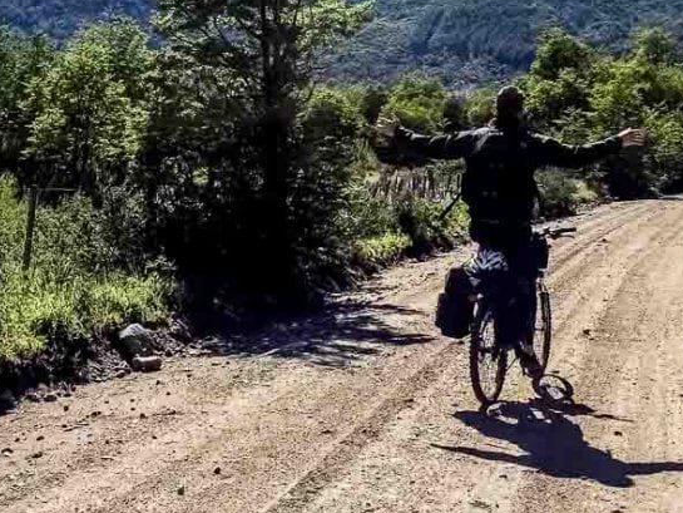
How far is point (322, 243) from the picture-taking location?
14476 millimetres

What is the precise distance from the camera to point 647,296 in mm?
14038

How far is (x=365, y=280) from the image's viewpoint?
1615 cm

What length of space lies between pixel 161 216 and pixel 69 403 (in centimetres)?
528

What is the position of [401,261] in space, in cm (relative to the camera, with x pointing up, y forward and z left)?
(-9, 1892, -122)

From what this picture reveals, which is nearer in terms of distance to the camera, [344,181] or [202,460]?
[202,460]

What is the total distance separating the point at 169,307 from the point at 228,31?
5030 millimetres

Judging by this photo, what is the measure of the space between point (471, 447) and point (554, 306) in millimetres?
6415

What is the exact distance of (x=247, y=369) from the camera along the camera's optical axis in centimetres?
931

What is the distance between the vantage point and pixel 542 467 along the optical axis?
6.21m

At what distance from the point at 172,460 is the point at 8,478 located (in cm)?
108

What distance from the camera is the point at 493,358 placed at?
24.7 feet

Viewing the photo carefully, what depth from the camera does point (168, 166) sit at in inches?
534

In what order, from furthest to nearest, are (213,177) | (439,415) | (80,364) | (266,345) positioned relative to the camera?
(213,177)
(266,345)
(80,364)
(439,415)

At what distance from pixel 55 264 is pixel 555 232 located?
573 cm

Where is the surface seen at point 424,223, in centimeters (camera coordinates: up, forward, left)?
(75, 2076, -184)

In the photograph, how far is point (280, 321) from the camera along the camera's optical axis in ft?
41.2

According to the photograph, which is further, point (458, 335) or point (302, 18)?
point (302, 18)

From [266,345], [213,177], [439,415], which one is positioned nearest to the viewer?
[439,415]

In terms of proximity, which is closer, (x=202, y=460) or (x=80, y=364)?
(x=202, y=460)

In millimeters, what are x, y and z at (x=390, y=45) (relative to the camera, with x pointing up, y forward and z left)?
(4172, 18061, -957)

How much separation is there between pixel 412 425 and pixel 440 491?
144cm

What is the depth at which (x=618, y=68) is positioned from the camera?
66.0 metres
